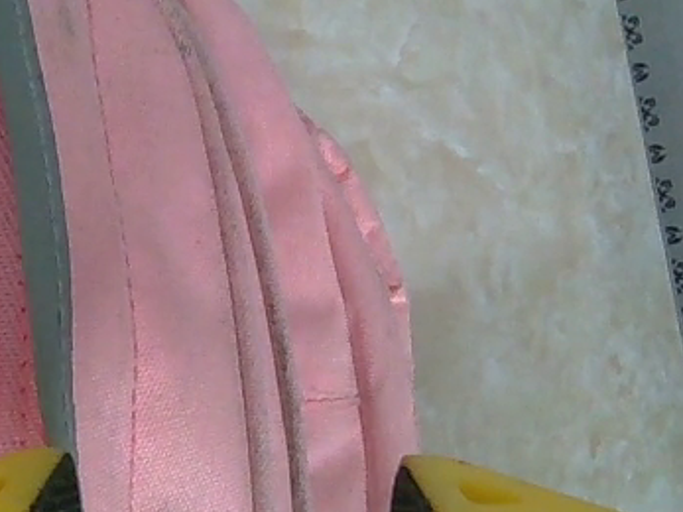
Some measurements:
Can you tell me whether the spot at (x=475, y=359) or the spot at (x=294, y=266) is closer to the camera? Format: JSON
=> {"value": "spot at (x=294, y=266)"}
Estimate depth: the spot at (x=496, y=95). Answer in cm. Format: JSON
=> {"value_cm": 40.0}
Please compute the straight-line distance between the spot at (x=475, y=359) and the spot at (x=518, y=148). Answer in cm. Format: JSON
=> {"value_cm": 11.3}
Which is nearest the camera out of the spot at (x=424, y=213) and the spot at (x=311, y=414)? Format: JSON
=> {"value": "spot at (x=311, y=414)"}
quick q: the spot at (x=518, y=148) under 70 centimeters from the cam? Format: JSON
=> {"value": true}
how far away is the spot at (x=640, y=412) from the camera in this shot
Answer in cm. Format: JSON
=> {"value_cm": 46.9}
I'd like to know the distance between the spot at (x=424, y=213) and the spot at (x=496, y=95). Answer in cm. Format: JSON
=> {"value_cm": 8.7}
